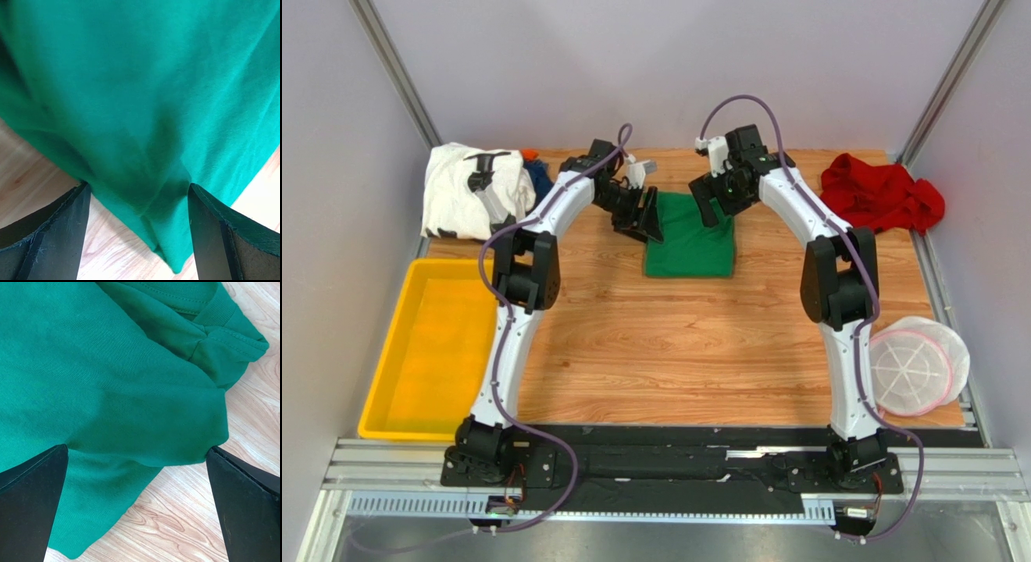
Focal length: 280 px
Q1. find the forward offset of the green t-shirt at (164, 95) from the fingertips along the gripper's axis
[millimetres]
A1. 10

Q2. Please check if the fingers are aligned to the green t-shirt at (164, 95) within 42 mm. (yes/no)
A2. no

